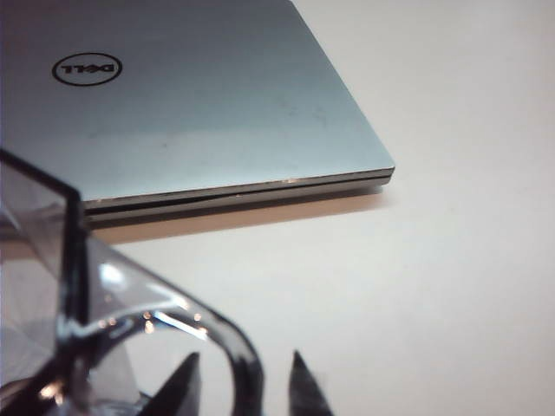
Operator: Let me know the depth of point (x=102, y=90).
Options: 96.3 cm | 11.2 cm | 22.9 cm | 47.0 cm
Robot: 22.9 cm
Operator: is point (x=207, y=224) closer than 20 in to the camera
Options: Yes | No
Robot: Yes
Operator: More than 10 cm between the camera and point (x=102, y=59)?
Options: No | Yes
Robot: Yes
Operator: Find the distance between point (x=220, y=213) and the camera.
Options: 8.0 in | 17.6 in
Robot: 8.0 in
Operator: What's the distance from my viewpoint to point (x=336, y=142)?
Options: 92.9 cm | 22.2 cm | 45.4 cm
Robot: 22.2 cm
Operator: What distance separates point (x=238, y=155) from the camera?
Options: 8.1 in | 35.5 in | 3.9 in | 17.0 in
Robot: 8.1 in
